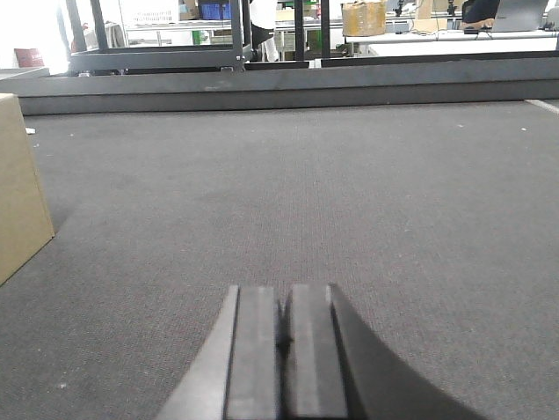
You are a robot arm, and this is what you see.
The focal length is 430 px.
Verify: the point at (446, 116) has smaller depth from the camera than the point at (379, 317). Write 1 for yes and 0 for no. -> 0
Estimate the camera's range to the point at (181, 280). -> 37.7 cm
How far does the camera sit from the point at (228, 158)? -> 65.6 cm
